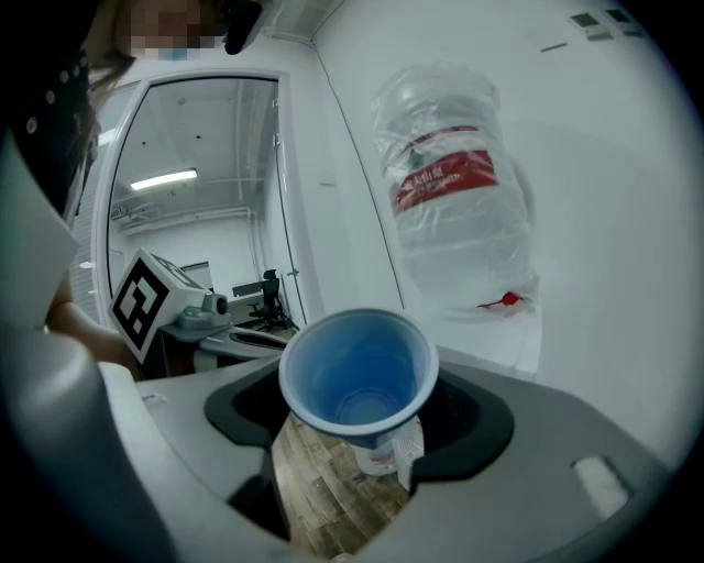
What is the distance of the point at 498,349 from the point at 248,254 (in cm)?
408.8

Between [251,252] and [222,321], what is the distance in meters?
3.909

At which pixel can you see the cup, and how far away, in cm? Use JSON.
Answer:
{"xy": [359, 381], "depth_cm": 10.0}

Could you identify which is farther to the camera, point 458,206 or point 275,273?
point 275,273

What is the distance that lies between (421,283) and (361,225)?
496 mm

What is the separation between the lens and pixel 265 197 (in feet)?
9.439

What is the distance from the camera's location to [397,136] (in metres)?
0.210

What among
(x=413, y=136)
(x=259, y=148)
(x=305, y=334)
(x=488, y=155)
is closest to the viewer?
(x=305, y=334)

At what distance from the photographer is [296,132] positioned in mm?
672

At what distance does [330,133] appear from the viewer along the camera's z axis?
733 mm

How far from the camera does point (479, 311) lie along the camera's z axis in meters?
0.238

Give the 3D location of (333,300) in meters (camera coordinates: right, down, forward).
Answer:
(-0.097, 0.100, 0.770)

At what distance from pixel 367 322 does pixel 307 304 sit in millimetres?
661

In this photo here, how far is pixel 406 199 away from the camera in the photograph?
242mm

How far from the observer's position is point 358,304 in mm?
830

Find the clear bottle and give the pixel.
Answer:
(458,208)

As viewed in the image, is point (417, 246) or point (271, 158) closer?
point (417, 246)

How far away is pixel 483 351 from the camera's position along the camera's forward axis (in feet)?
0.560

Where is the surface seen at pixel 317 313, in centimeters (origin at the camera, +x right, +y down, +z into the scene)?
(-16.8, 15.6, 73.3)
